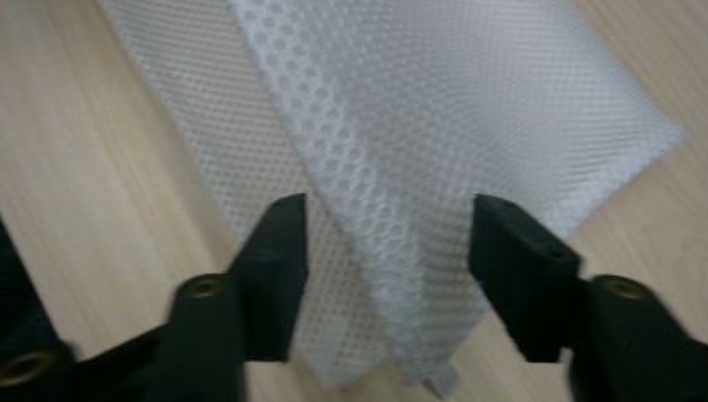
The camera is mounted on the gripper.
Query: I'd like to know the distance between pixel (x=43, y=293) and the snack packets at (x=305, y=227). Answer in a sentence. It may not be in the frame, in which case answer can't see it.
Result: can't see it
Query: Give the depth of the tabletop at (x=98, y=166) relative to the camera. Tell me briefly. It may not be in the frame, in which case answer can't see it.
Result: Looks like 15.3 cm.
